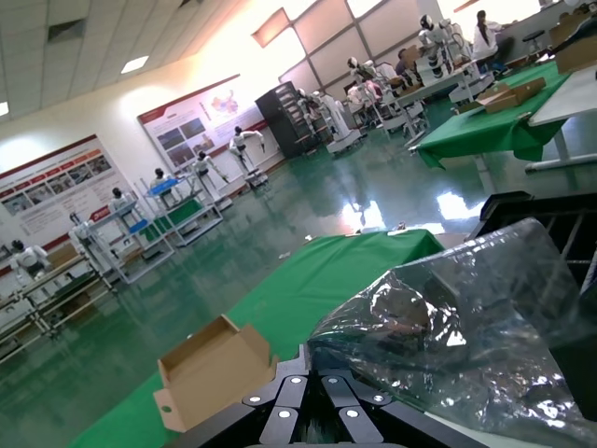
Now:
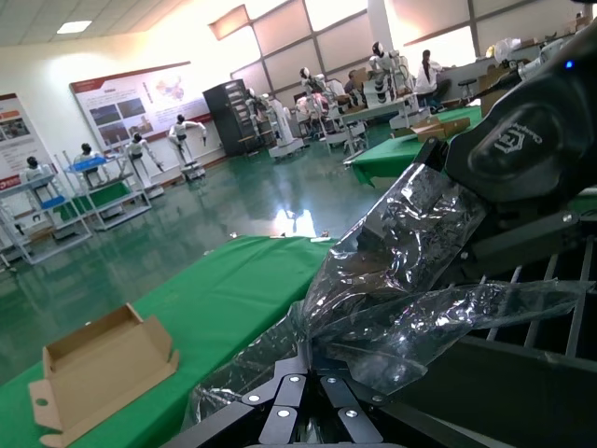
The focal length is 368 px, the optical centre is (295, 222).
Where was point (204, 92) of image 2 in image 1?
[256, 101]
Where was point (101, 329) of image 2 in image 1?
[203, 340]
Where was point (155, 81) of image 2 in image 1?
[210, 99]
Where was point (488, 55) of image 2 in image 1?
[555, 1]
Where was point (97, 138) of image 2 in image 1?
[167, 162]
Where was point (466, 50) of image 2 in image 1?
[528, 0]
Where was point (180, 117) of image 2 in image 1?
[237, 128]
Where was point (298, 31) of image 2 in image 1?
[340, 21]
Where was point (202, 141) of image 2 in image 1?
[261, 148]
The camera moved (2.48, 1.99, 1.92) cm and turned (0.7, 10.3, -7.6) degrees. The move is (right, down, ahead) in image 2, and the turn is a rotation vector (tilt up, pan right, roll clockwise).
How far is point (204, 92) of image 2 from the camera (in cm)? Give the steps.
In image 1: (256, 101)
Lens distortion: small
Without the rotation = (256, 101) rotated by (-0.7, -10.3, 7.6) degrees = (204, 94)
Parallax in y = 94 - 92 = 2 px, too small to triangulate
Estimated depth ~ 855.5 cm
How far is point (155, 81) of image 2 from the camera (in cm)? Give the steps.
In image 1: (210, 99)
Lens distortion: small
Without the rotation = (210, 99) rotated by (-0.7, -10.3, 7.6) degrees = (155, 82)
Parallax in y = 82 - 81 = 1 px, too small to triangulate
Estimated depth ~ 795.4 cm
